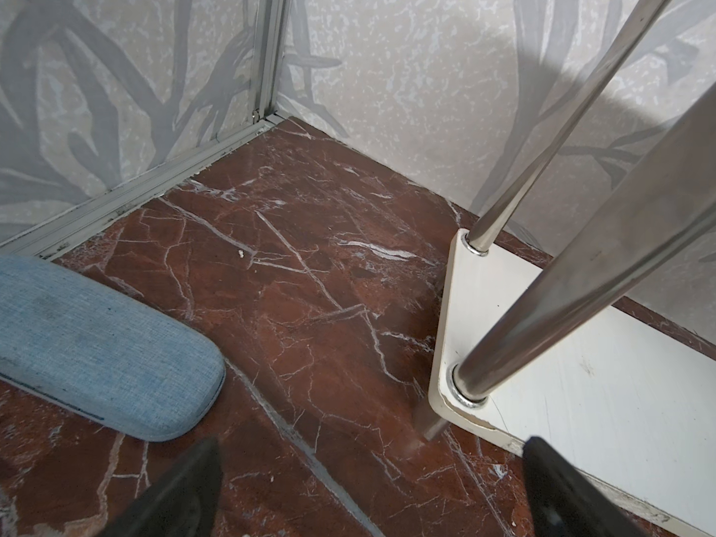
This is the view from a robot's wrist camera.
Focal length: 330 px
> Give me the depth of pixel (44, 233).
32.0 centimetres.
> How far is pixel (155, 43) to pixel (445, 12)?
34.8 centimetres.
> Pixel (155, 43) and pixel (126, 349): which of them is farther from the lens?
Pixel (155, 43).
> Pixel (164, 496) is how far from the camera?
7.3 centimetres.
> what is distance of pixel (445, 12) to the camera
43.0 centimetres.
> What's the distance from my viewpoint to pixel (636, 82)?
40.6 centimetres.
